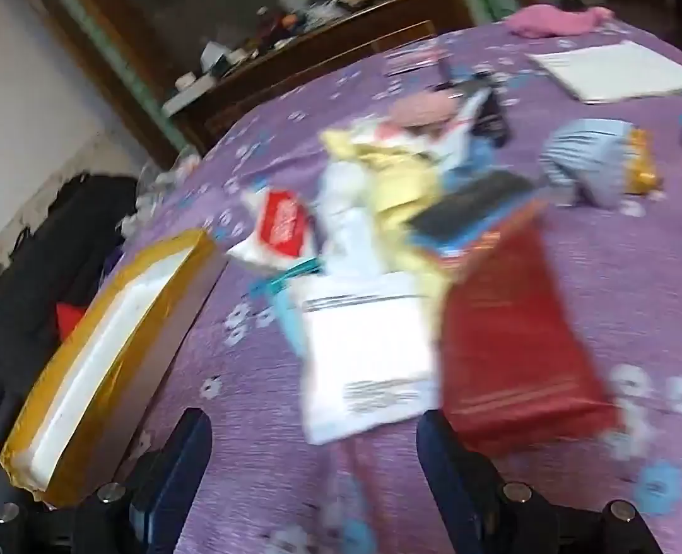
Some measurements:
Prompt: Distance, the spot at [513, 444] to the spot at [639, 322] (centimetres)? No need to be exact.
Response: 10 centimetres

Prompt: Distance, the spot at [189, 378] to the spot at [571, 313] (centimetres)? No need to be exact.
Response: 28 centimetres

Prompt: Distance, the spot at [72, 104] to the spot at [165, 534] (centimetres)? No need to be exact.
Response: 206 centimetres

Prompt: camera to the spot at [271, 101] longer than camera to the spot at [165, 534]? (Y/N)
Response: Y

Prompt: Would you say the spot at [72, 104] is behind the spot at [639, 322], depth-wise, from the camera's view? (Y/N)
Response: Y

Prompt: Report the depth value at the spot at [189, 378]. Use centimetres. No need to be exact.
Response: 29 centimetres

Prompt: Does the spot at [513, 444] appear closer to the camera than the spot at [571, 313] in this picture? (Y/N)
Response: Y

